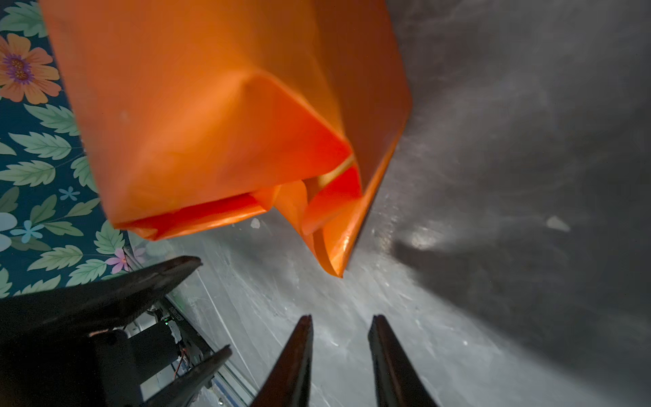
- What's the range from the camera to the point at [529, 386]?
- 9.1 centimeters
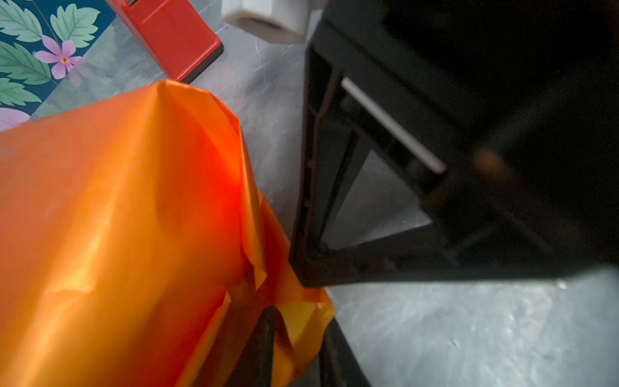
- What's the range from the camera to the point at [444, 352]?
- 8.4 centimeters
